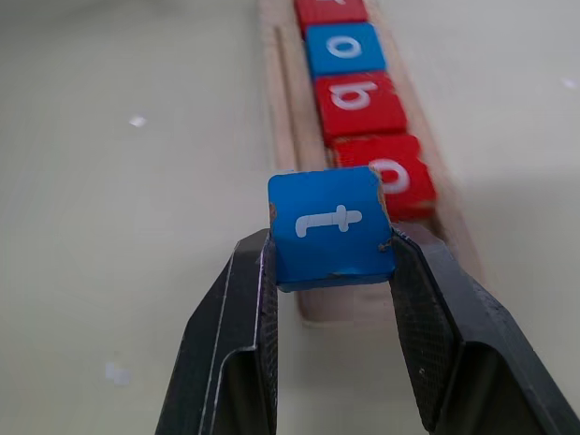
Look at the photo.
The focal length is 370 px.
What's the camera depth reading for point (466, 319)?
About 2.4 inches
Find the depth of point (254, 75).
About 6.0 inches
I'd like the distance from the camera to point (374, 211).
About 3.7 inches
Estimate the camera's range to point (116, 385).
About 4.0 inches
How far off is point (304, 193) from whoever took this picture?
About 3.9 inches
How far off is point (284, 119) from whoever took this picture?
About 5.4 inches
